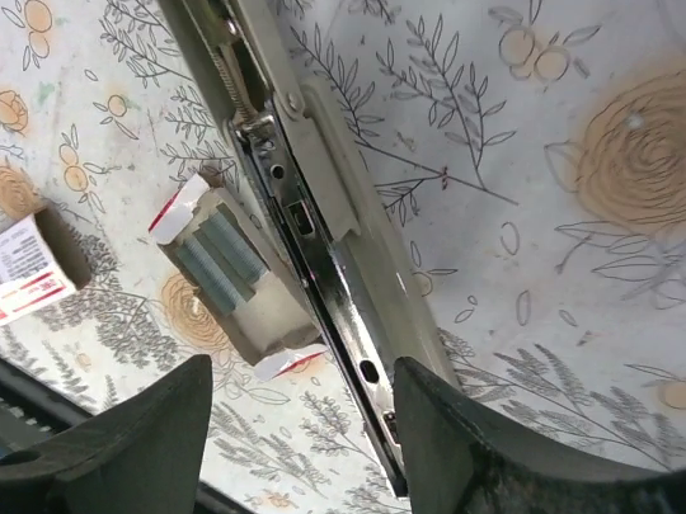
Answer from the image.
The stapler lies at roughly 14.4 cm from the camera.
